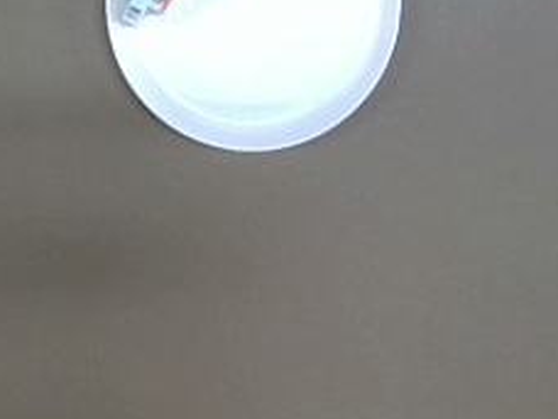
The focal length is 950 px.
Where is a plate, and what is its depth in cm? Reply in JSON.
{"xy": [272, 40], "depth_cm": 61.4}
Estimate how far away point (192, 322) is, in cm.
64.5
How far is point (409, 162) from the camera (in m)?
0.624
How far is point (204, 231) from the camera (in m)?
0.636
